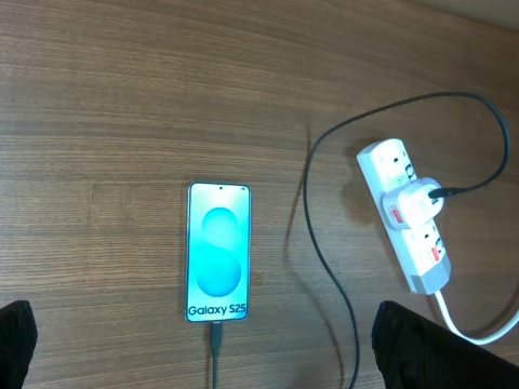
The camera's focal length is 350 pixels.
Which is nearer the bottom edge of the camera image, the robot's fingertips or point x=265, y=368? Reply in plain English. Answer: Point x=265, y=368 is nearer the bottom of the camera image than the robot's fingertips.
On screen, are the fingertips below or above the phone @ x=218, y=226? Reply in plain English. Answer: In the photo, the fingertips are below the phone @ x=218, y=226.
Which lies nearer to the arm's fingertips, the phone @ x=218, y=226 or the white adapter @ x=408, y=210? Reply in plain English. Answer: It's the phone.
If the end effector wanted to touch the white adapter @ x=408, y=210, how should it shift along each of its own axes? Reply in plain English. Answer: You'd move 9.1 inches to the right, 4.8 inches down and 11.2 inches forward.
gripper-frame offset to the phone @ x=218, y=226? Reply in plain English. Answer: Measured from the fingertips in the gripper's own frame, the phone @ x=218, y=226 lies 0.5 inches to the right, 4.9 inches down and 10.0 inches forward.
